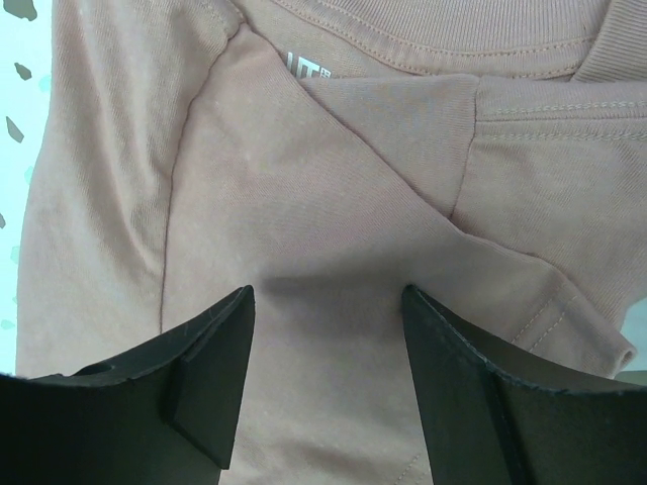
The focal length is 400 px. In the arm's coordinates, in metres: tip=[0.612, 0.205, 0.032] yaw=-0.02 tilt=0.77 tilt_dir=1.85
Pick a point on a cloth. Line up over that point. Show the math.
Cloth: at (327, 154)
Where the gripper would land: (332, 292)
Error right in the image ≈ -0.001 m
Error up in the image ≈ 0.052 m
Image right, in the arm's axes = (cos(yaw), sin(yaw)) = (cos(-0.02), sin(-0.02)) = (1.000, -0.020)
Image up, in the arm's axes = (-sin(yaw), cos(yaw)) = (0.020, 1.000)
Move = error right · image right + error up · image up = -0.001 · (1.000, -0.020) + 0.052 · (0.020, 1.000) = (0.000, 0.052) m
Target = tip + move = (0.612, 0.205) + (0.000, 0.052) = (0.612, 0.257) m
Length of the move = √(0.000² + 0.052²) = 0.052 m
Lined up already (within 0.02 m)? 0.052 ≥ 0.02, so no
